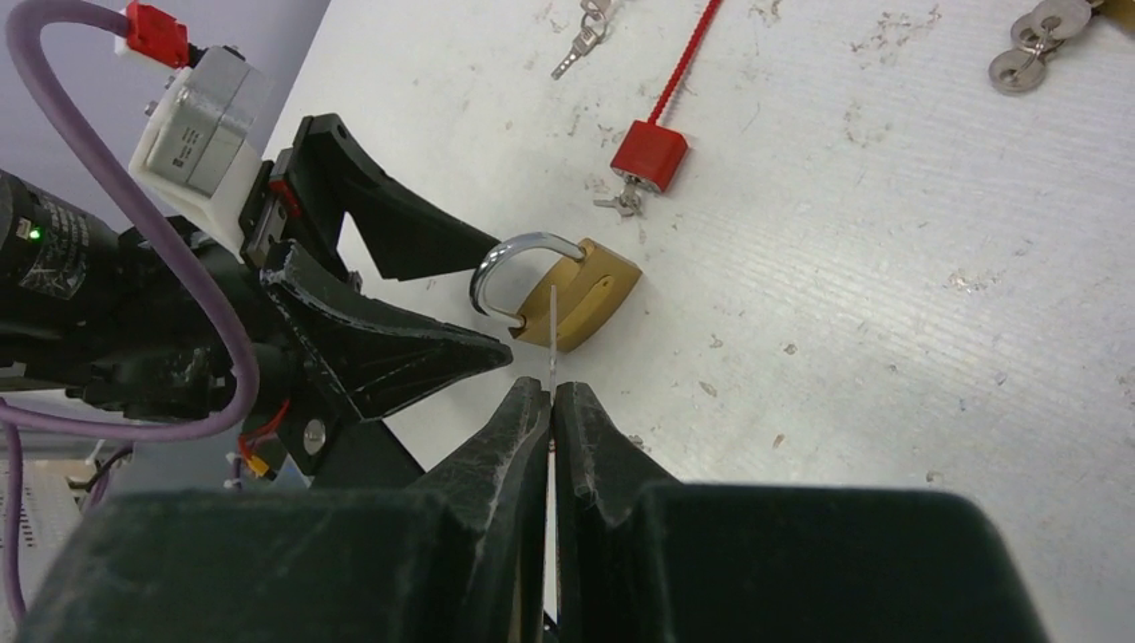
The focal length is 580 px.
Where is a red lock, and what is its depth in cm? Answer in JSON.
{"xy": [652, 150], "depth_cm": 32.2}
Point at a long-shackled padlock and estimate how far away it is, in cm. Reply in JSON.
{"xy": [593, 277], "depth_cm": 30.7}
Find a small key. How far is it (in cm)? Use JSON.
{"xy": [589, 39], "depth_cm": 38.9}
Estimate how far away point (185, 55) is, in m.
0.200
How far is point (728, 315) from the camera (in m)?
0.297
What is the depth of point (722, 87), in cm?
32.5
